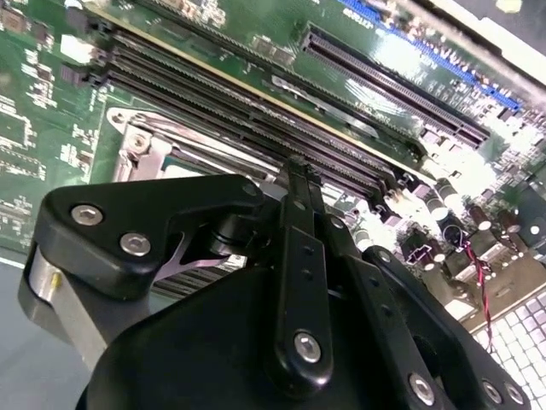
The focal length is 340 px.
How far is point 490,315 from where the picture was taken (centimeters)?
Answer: Around 16.4 cm
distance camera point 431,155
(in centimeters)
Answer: Around 15.9 cm
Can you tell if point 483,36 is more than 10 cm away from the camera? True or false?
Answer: False
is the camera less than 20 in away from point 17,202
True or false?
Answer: True
